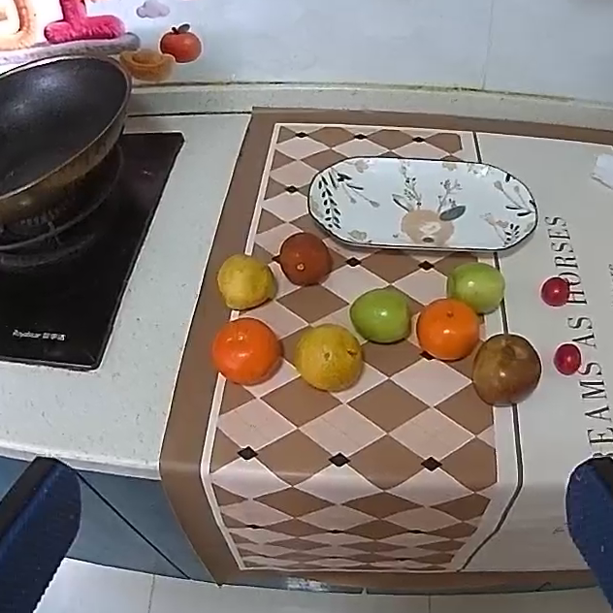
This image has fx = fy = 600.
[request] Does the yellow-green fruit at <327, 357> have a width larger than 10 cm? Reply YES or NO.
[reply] NO
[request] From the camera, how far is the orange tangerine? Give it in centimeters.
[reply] about 55.8 cm
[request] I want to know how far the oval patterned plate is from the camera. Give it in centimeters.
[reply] about 72.7 cm
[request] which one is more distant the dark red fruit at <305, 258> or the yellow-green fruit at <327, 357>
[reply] the dark red fruit
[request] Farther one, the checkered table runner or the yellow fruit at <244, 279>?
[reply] the yellow fruit
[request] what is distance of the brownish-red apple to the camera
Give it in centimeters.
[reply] about 52.6 cm
